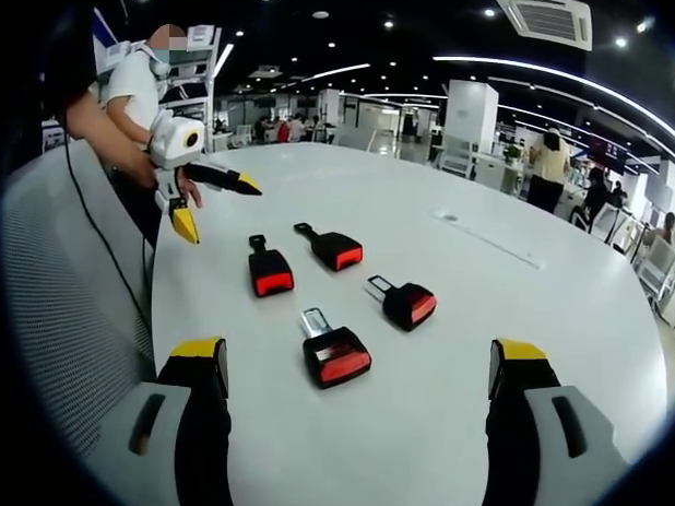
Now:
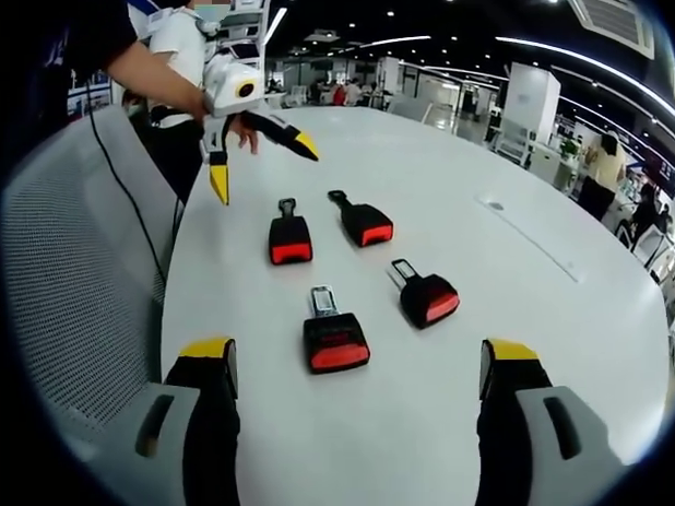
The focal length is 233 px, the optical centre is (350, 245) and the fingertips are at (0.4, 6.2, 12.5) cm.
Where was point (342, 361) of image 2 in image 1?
[347, 370]
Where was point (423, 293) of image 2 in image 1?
[403, 301]
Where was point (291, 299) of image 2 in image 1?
[283, 326]
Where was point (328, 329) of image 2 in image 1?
[328, 344]
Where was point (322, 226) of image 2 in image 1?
[295, 257]
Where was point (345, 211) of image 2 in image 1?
[314, 241]
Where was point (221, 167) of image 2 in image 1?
[184, 210]
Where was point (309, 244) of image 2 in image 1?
[290, 273]
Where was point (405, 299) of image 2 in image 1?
[388, 310]
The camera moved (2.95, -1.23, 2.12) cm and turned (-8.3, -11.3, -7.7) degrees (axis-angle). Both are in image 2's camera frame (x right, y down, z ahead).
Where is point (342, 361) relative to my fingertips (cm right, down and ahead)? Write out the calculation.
Same point in image 1: (347, 370)
Lens distortion: large, but it mostly cancels out here
Corrected for the turn = (347, 370) rotated by (8.3, 11.3, 7.7) degrees = (378, 332)
Disparity in x = 378 − 342 = 36 px
Pixels from centre = 378 − 350 = 28 px
Depth = (focal length × move right − pixels from centre × move ahead) ÷ disparity = (233 × 2.95 − 28 × 2.12) ÷ 36 = (687.35 − 59.36) ÷ 36 = 627.99 ÷ 36 = 17.4 cm
Right of the camera ≈ -0.7 cm
Down from the camera ≈ 9.5 cm
From the fingertips = (right, down, depth) − fingertips = (-0.7, 9.5, 17.4) − (0.4, 6.2, 12.5) = (-1.1, 3.3, 4.9) cm
Would the fingertips close on that exact spot? no
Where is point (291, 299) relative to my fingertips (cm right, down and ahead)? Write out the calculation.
Same point in image 1: (283, 326)
Lens distortion: too large to triangulate
Depth ≈ 23.8 cm
Right of the camera ≈ -6.4 cm
Down from the camera ≈ 5.8 cm
From the fingertips = (right, down, depth) − fingertips = (-6.4, 5.8, 23.8) − (0.4, 6.2, 12.5) = (-6.8, -0.4, 11.3) cm
Would the fingertips close on that exact spot? no
